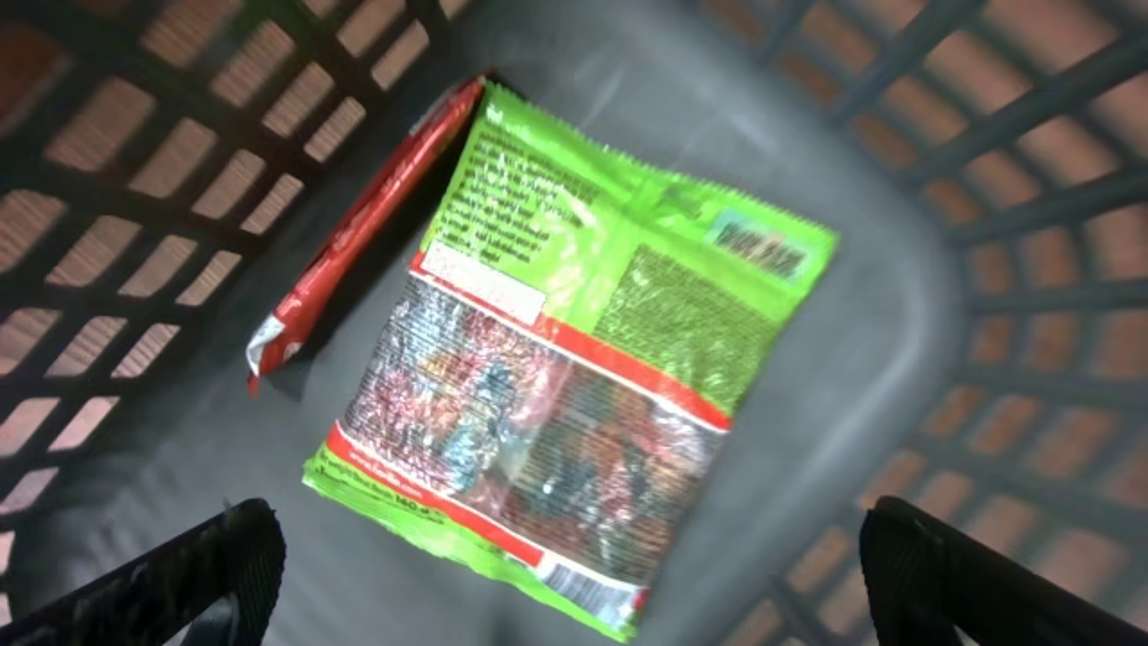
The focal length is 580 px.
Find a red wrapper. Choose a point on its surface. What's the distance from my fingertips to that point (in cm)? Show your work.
Where the fingertips would meet: at (569, 530), depth ≈ 9.5 cm
Red wrapper: at (280, 334), depth ≈ 21.3 cm
Forward = object depth − fingertip depth = 21.3 − 9.5 = 11.8 cm
Right of the fingertips ≈ -10.7 cm
Down from the fingertips ≈ -3.0 cm
Total distance = √(forward² + right² + down²) = √(11.8² + (-10.7)² + (-3.0)²) = 16.2 cm
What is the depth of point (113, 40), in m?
0.133
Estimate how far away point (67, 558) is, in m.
0.238
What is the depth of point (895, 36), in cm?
16.3
